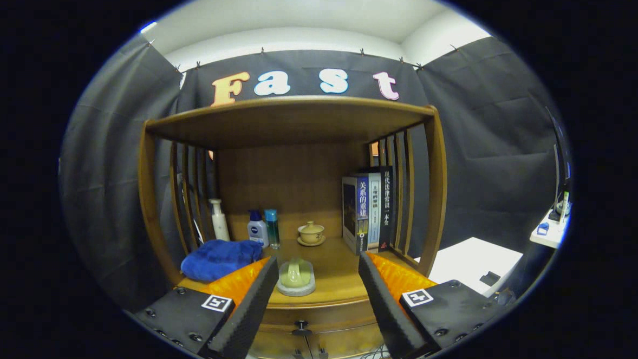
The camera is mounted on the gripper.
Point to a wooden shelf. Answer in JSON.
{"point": [288, 119]}
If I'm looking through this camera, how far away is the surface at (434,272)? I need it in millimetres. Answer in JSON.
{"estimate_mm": 460}
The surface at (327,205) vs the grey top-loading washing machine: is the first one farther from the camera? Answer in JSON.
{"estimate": null}
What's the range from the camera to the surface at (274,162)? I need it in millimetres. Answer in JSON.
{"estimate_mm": 591}
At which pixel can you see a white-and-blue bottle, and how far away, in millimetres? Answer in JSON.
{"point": [257, 229], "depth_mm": 506}
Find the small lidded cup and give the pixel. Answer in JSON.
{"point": [311, 232]}
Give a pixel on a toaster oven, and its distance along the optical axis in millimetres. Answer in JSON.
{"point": null, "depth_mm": null}
